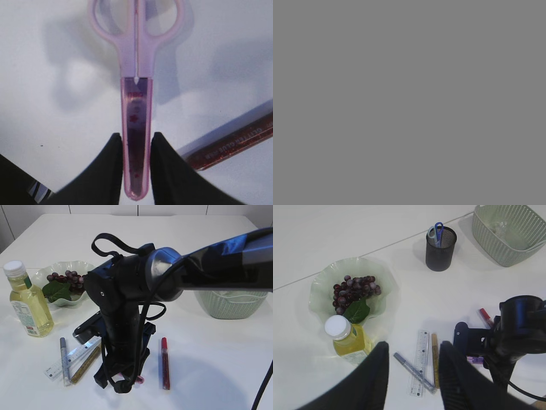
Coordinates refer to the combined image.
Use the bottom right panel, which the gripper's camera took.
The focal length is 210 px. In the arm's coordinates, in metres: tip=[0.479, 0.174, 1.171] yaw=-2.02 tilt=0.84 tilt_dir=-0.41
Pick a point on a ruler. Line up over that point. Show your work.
Ruler: pixel (419, 360)
Where the gripper would land: (417, 396)
Gap right in the picture ~ 0.005 m
Gap up in the picture ~ 0.079 m
Picture right, in the arm's axes = (cos(yaw), sin(yaw)) = (cos(-2.02), sin(-2.02)) = (-0.434, -0.901)
Picture up, in the arm's axes = (-sin(yaw), cos(yaw)) = (0.901, -0.434)
Move = gap right * picture right + gap up * picture up = 0.005 * (-0.434, -0.901) + 0.079 * (0.901, -0.434) = (0.069, -0.039) m
Target = tip + move = (0.479, 0.174) + (0.069, -0.039) = (0.548, 0.135) m
Distance to move = sqrt(0.069**2 + (-0.039)**2) = 0.079 m
Already lined up (within 0.02 m)? 0.079 >= 0.02, so no
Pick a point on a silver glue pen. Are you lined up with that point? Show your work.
Silver glue pen: pixel (414, 373)
Where the gripper would land: (417, 396)
Gap right in the picture ~ -0.008 m
Gap up in the picture ~ 0.049 m
Picture right, in the arm's axes = (cos(yaw), sin(yaw)) = (cos(-2.02), sin(-2.02)) = (-0.434, -0.901)
Picture up, in the arm's axes = (-sin(yaw), cos(yaw)) = (0.901, -0.434)
Move = gap right * picture right + gap up * picture up = -0.008 * (-0.434, -0.901) + 0.049 * (0.901, -0.434) = (0.048, -0.014) m
Target = tip + move = (0.479, 0.174) + (0.048, -0.014) = (0.527, 0.160) m
Distance to move = sqrt(0.048**2 + (-0.014)**2) = 0.050 m
Lined up (within 0.02 m)? 0.050 >= 0.02, so no
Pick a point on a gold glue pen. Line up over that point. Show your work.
Gold glue pen: pixel (435, 360)
Where the gripper would land: (417, 396)
Gap right in the picture ~ 0.043 m
Gap up in the picture ~ 0.079 m
Picture right, in the arm's axes = (cos(yaw), sin(yaw)) = (cos(-2.02), sin(-2.02)) = (-0.434, -0.901)
Picture up, in the arm's axes = (-sin(yaw), cos(yaw)) = (0.901, -0.434)
Move = gap right * picture right + gap up * picture up = 0.043 * (-0.434, -0.901) + 0.079 * (0.901, -0.434) = (0.053, -0.073) m
Target = tip + move = (0.479, 0.174) + (0.053, -0.073) = (0.532, 0.101) m
Distance to move = sqrt(0.053**2 + (-0.073)**2) = 0.090 m
Already lined up (within 0.02 m)? 0.090 >= 0.02, so no
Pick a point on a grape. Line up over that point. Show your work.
Grape: pixel (356, 288)
Where the gripper would land: (417, 396)
Gap right in the picture ~ -0.155 m
Gap up in the picture ~ 0.244 m
Picture right, in the arm's axes = (cos(yaw), sin(yaw)) = (cos(-2.02), sin(-2.02)) = (-0.434, -0.901)
Picture up, in the arm's axes = (-sin(yaw), cos(yaw)) = (0.901, -0.434)
Move = gap right * picture right + gap up * picture up = -0.155 * (-0.434, -0.901) + 0.244 * (0.901, -0.434) = (0.287, 0.034) m
Target = tip + move = (0.479, 0.174) + (0.287, 0.034) = (0.766, 0.208) m
Distance to move = sqrt(0.287**2 + 0.034**2) = 0.289 m
Already lined up (within 0.02 m)? 0.289 >= 0.02, so no
